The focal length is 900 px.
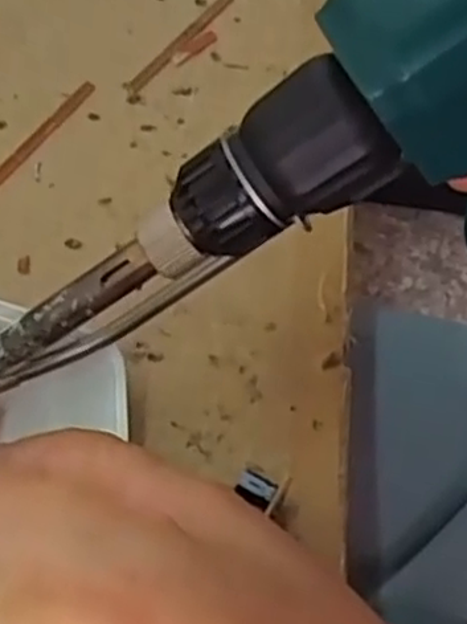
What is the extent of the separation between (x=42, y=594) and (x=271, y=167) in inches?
2.96

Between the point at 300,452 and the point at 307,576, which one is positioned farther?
the point at 300,452

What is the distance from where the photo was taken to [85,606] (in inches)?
4.33

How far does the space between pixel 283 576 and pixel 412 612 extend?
0.275m

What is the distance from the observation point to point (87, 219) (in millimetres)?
234

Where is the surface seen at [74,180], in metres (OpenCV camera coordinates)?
(-0.043, -0.035, 0.239)

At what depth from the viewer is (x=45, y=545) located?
4.63 inches

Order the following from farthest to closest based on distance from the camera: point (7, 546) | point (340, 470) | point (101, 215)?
point (101, 215) → point (340, 470) → point (7, 546)

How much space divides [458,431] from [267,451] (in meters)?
0.204

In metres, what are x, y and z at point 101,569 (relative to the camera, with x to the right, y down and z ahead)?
(-0.017, 0.033, 0.114)

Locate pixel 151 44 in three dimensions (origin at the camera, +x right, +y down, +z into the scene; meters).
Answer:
(-0.024, -0.078, 0.259)

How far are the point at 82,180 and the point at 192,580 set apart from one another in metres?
0.144

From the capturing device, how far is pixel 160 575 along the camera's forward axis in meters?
0.116

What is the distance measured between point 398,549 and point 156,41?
242mm

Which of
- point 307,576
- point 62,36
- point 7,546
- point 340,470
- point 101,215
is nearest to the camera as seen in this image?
point 7,546

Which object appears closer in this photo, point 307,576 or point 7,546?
point 7,546

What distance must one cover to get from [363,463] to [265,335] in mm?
194

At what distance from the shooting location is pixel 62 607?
0.363 feet

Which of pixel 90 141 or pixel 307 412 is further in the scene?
pixel 90 141

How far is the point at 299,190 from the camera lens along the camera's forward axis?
5.84 inches

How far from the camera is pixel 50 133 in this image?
0.798 ft

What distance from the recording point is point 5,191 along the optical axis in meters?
0.235

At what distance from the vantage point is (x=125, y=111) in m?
0.250
